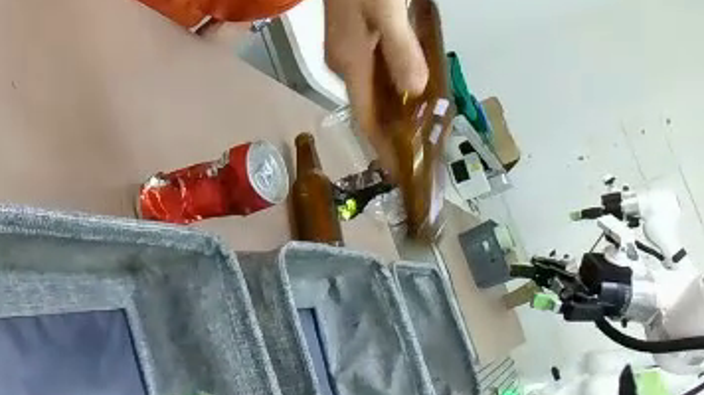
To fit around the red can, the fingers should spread 0.04 metres.
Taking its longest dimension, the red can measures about 0.13 metres.
